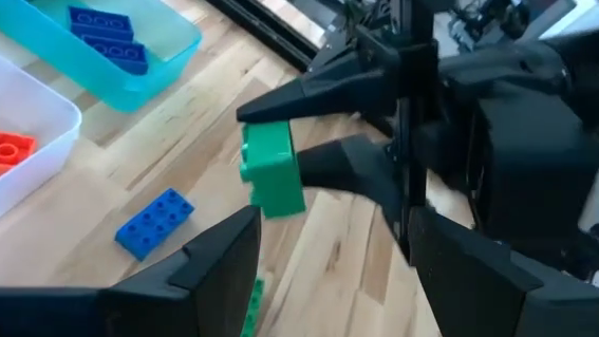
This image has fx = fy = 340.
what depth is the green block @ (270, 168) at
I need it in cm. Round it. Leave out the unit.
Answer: 14
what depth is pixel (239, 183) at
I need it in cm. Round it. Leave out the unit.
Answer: 40
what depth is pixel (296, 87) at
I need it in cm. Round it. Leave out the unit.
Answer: 16
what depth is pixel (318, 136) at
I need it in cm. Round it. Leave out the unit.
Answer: 51
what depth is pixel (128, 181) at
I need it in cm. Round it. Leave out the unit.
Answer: 33
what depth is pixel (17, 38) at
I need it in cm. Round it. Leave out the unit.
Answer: 34
